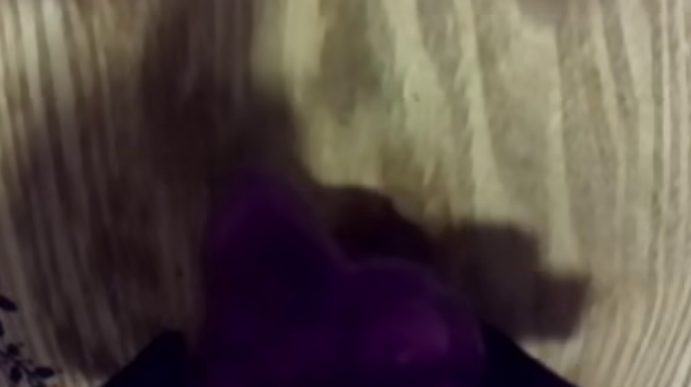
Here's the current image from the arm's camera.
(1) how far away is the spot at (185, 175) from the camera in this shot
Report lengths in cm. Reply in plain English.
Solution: The estimated depth of the spot at (185, 175) from the camera is 13.9 cm.
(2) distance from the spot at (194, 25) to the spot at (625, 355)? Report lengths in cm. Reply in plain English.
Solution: The spot at (625, 355) lies at a distance from the spot at (194, 25) of about 17.3 cm.
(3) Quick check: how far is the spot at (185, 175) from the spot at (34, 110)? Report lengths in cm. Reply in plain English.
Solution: The straight-line distance between the spot at (185, 175) and the spot at (34, 110) is 5.0 cm.
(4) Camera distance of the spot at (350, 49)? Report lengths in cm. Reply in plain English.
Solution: In this image, the depth of the spot at (350, 49) is roughly 12.7 cm.
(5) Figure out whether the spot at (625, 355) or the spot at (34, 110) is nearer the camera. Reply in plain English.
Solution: Of the spot at (34, 110) and the spot at (625, 355), nearest the camera position is the spot at (34, 110).
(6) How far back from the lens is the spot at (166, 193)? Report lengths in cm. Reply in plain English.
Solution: In this image, the depth of the spot at (166, 193) is roughly 14.1 cm.
